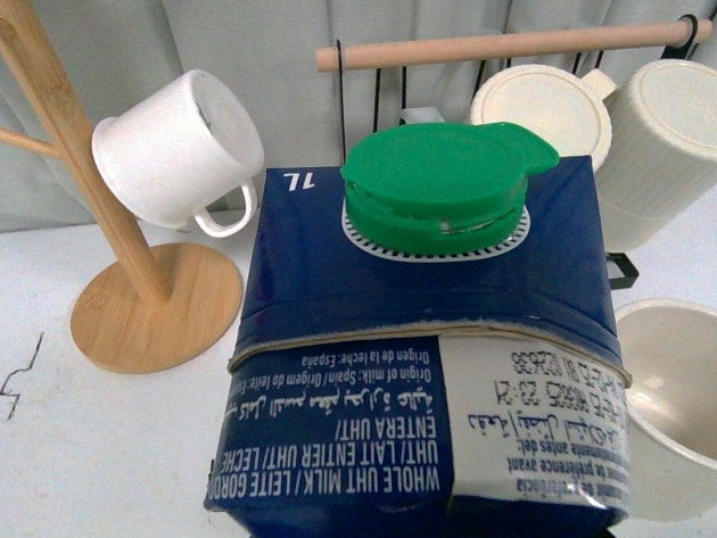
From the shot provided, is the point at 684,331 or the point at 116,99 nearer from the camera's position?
the point at 684,331

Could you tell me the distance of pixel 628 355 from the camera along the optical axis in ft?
0.881

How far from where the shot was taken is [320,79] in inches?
13.14

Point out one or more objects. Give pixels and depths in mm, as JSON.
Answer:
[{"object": "round green cap", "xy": [439, 188], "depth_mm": 73}]

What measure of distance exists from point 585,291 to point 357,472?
0.156 feet

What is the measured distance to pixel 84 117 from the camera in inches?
9.58

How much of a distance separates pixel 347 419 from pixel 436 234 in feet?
0.103

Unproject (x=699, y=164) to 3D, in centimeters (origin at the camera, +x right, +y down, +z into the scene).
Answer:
(17.4, -5.3, 23.2)

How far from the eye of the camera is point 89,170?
10.01 inches

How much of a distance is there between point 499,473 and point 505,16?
0.370 metres

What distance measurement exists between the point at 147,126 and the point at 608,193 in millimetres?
261

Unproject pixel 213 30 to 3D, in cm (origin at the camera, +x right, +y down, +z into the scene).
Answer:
(-9.4, -15.4, 29.4)

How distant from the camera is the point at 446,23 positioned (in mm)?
320

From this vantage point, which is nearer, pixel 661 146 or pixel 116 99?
pixel 661 146

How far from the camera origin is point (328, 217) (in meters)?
0.084

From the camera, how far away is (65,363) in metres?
0.322

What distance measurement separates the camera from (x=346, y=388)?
0.208ft
